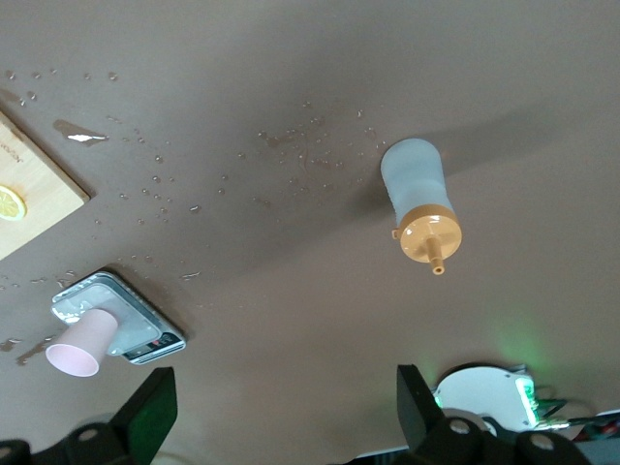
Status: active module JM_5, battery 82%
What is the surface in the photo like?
Plain grey, with drops of liquid

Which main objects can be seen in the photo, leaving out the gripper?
Cup, scale-like device, squeeze bottle, board, lemon slice, white device with green light

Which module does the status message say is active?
The active module is JM_5.

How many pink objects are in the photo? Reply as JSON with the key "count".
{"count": 1}

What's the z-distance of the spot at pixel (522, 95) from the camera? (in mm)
Maybe 401 mm.

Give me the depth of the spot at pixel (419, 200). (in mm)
Roughly 344 mm.

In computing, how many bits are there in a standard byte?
Eight bits

